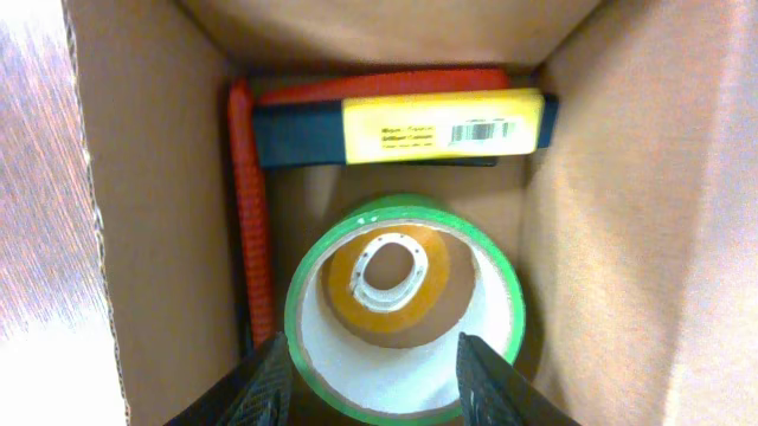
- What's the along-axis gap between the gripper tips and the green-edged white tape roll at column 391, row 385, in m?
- ~0.052m.
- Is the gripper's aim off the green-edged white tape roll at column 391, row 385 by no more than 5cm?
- No.
